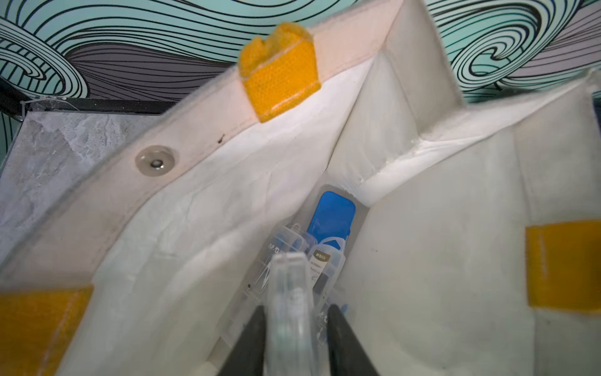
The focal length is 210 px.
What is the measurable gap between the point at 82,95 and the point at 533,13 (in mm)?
625

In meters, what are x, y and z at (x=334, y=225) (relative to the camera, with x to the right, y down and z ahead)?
(0.050, 0.040, 0.274)

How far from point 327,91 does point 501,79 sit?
1.250 feet

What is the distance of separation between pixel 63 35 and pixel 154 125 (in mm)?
318

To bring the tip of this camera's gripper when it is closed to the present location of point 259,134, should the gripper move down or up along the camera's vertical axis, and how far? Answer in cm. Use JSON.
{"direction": "up", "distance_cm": 8.1}

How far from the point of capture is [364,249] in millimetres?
248

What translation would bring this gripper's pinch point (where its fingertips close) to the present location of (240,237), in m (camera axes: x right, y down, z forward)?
(-0.053, -0.010, 0.106)

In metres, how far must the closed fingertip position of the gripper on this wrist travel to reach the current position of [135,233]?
0.09

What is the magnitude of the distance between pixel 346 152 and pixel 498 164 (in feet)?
0.36

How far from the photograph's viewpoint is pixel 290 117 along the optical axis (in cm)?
12.5

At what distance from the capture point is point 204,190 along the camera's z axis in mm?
127

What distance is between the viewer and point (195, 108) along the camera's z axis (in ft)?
0.29

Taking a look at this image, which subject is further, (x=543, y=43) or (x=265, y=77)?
(x=543, y=43)

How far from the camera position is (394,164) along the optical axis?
5.91 inches

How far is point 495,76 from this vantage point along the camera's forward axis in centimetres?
32.6

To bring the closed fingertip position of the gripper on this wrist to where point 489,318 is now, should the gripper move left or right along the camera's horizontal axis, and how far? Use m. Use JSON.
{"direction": "right", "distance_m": 0.112}

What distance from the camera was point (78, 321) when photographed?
0.09 meters

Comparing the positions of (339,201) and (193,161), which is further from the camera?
(339,201)

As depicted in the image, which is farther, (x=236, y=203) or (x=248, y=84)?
(x=236, y=203)

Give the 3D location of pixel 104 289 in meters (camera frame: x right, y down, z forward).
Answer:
(-0.094, 0.045, 0.103)

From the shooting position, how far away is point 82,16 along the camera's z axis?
0.774 ft

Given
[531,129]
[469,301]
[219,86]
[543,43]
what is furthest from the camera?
[543,43]

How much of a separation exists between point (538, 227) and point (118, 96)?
499 millimetres

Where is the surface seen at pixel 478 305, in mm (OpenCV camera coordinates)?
(112, 65, 129)

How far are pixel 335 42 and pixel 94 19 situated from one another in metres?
0.31

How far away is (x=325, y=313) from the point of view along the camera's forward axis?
0.602 feet

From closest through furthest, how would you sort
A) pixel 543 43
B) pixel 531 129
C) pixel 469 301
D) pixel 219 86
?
pixel 219 86
pixel 531 129
pixel 469 301
pixel 543 43
